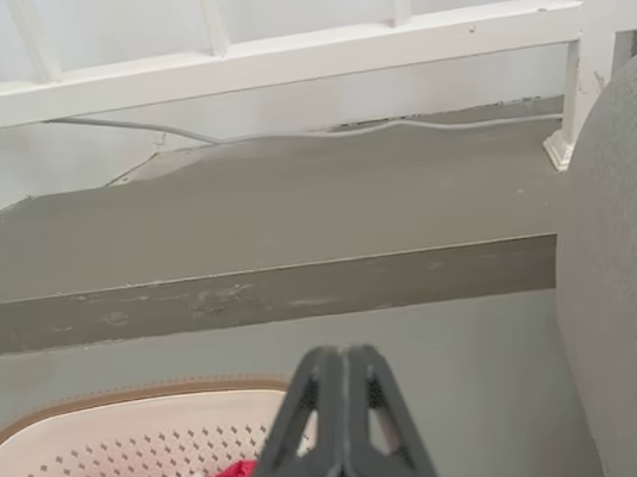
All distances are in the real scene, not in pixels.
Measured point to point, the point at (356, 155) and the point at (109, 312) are 15.1 inches apart.
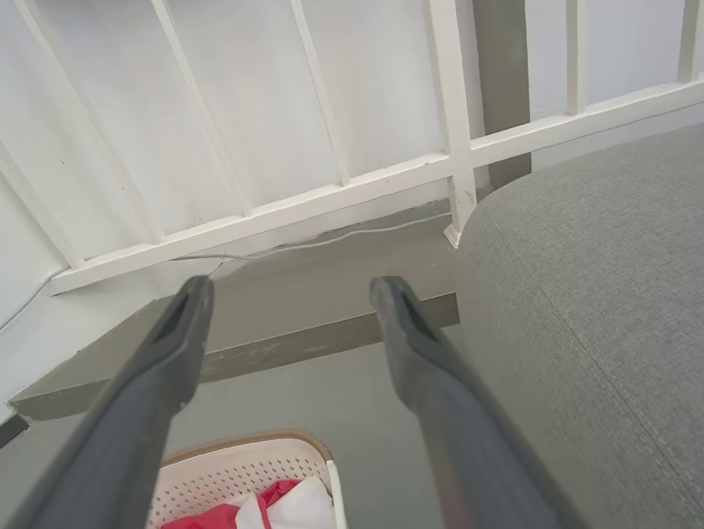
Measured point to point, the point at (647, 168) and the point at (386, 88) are 25.0 inches apart.
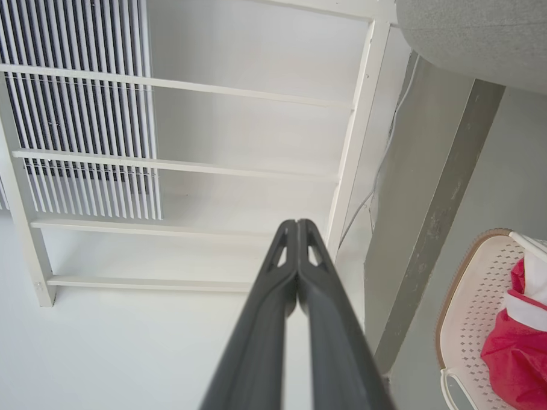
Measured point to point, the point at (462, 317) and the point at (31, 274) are 42.7 inches apart.
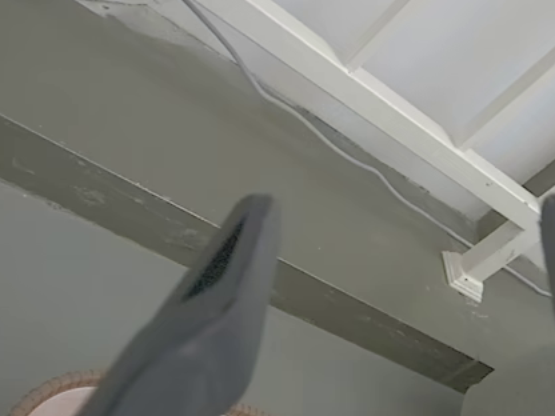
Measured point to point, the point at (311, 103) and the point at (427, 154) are 11.0 inches apart.
